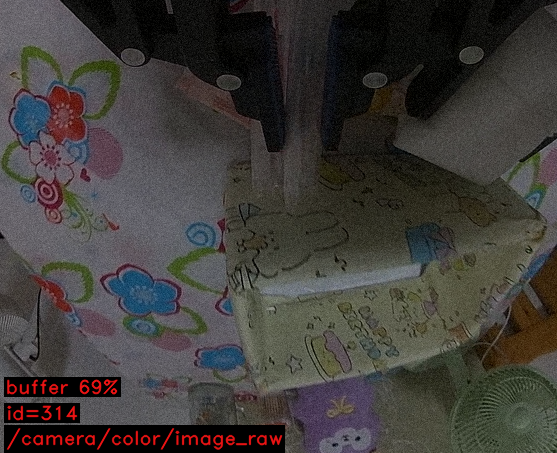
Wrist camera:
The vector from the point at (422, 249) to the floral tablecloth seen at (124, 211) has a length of twenty centimetres.
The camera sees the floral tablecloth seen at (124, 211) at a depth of twenty-one centimetres.
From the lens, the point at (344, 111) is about nine centimetres away.
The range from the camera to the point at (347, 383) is forty-five centimetres.
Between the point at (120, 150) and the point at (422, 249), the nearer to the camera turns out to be the point at (422, 249).
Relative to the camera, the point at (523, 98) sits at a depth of eight centimetres.
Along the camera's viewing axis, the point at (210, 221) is twenty-three centimetres out.
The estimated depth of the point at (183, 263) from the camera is twenty-six centimetres.
